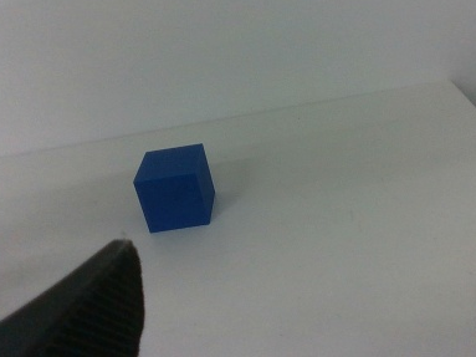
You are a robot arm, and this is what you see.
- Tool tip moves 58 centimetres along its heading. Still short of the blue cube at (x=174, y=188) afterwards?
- no
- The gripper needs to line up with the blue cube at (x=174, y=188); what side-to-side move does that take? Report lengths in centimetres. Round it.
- left: 9 centimetres
